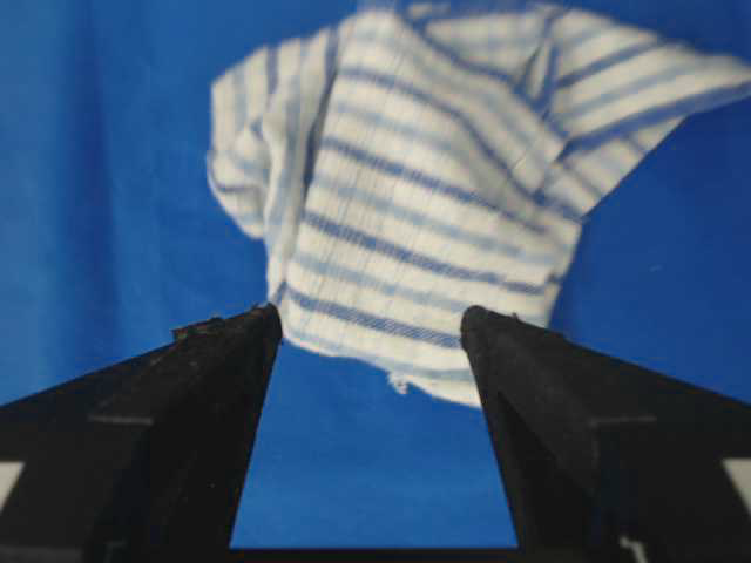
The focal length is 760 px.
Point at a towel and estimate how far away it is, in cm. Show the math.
Location: (434, 176)
Edge pixels: (322, 29), (574, 250)
Span in the image = √((574 - 322)² + (250 - 29)²) = 335 px
Physical span ≈ 13.5 cm
Distance = focal length × physical span / span in the image = 760 × 13.5 / 335 = 30.6 cm
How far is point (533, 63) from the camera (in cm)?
30.9
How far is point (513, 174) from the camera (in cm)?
29.7
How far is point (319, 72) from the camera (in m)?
0.29
